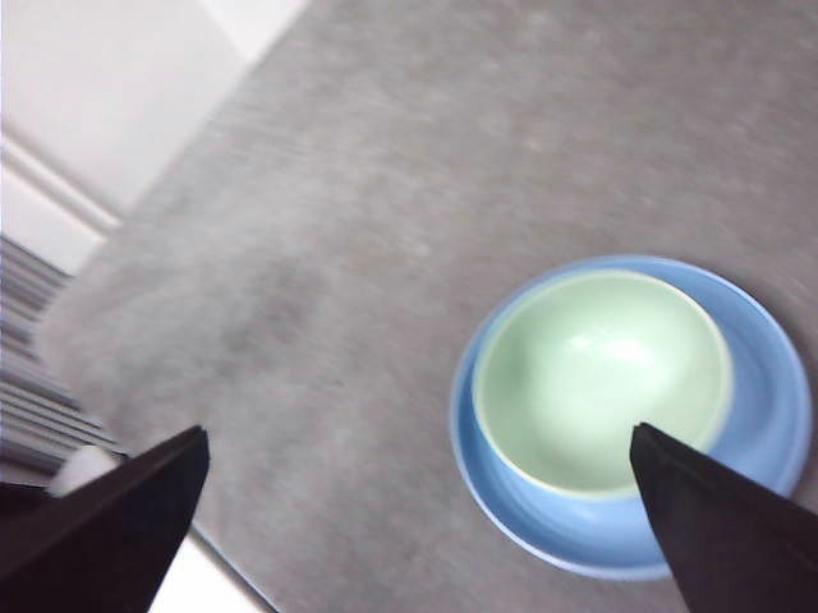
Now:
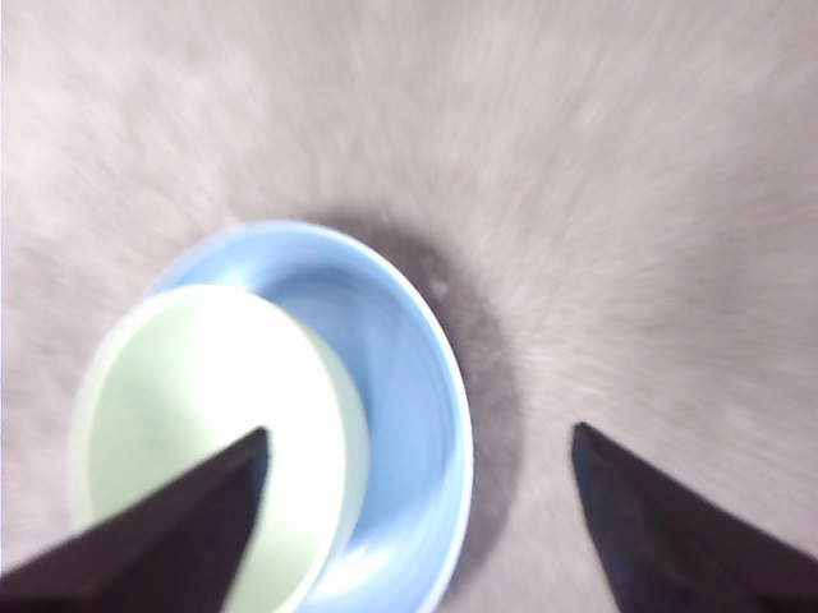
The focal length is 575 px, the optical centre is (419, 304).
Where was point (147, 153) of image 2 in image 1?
[370, 212]
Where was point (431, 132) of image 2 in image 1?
[555, 202]
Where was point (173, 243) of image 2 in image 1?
[379, 258]
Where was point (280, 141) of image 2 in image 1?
[460, 206]
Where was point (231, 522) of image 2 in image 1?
on the gripper
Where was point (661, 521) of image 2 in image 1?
on the gripper
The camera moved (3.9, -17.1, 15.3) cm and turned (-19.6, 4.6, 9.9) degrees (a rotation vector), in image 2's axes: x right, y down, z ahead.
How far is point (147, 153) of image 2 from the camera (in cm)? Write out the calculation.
Same point in image 1: (370, 212)
Lens distortion: small
Without the rotation = (370, 212) rotated by (19.6, -4.6, -9.9) degrees = (278, 4)
Parallax in y = 4 - 153 = -149 px
Pixels from centre = 4 - 304 = -300 px
Depth = (focal length * move down - pixels from centre * move ahead) / parallax = (575 * (-17.1) - (-300) * 15.3) / (-149) = (-9832.5 - (-4590)) / (-149) = -5242.5 / (-149) = 35.2 cm
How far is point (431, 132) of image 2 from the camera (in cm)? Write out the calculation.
Same point in image 1: (555, 202)
Lens distortion: small
Without the rotation = (555, 202) rotated by (19.6, -4.6, -9.9) degrees = (482, -41)
Parallax in y = -41 - 132 = -173 px
Pixels from centre = -41 - 304 = -345 px
Depth = (focal length * move down - pixels from centre * move ahead) / parallax = (575 * (-17.1) - (-345) * 15.3) / (-173) = (-9832.5 - (-5278.5)) / (-173) = -4554 / (-173) = 26.3 cm
